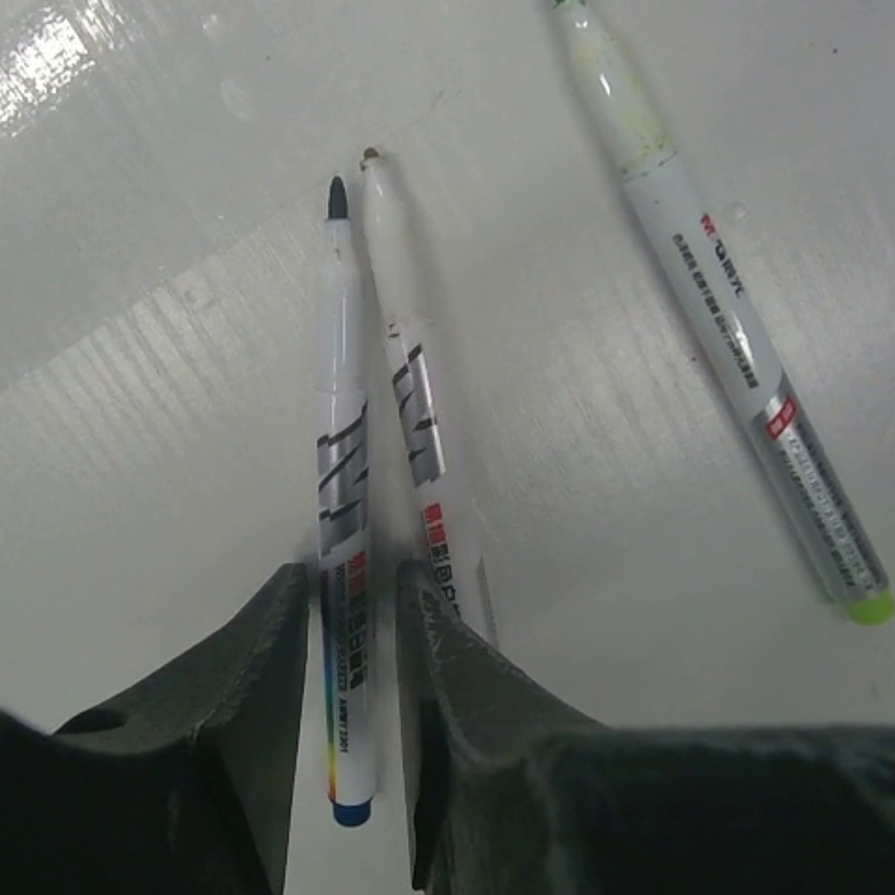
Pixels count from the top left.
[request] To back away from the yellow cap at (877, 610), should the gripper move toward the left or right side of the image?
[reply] Left.
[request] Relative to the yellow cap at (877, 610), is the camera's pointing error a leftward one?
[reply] Yes.
